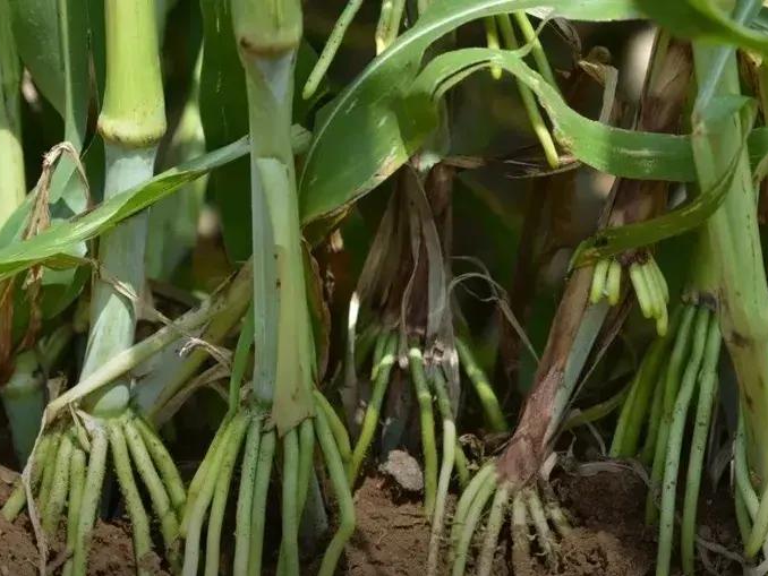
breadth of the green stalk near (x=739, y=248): 26 millimeters
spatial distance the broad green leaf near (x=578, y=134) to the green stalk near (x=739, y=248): 126 millimeters
